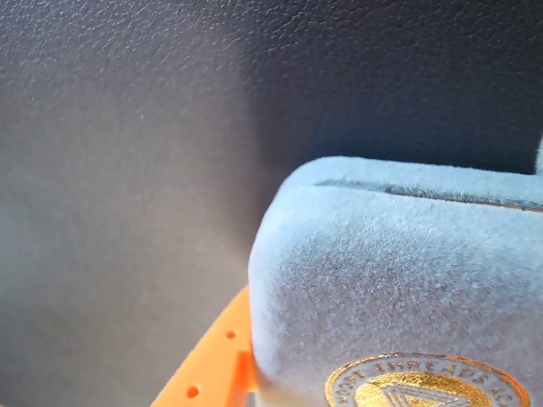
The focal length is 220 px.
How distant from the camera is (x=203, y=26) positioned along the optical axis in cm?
7.6

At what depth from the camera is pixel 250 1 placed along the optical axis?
72mm

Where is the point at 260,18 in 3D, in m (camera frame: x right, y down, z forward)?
(-0.004, -0.062, 0.073)

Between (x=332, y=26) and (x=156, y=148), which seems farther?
(x=156, y=148)

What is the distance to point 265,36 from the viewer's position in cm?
7.4

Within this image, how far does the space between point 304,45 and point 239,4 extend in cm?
2.6

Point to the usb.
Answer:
(411, 291)

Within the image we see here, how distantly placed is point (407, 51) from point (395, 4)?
0.014 m

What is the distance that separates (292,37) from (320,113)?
2.6 cm

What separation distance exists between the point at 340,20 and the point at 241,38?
1.31 inches

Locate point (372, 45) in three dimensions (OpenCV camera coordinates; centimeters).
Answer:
(3.3, -5.1, 7.0)

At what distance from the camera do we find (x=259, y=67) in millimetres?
78

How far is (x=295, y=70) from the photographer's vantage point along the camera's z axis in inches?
3.00

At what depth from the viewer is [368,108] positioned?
0.252ft

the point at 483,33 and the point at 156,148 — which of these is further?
the point at 156,148

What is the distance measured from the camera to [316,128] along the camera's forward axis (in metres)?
0.082

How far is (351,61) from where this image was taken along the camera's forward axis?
72 mm
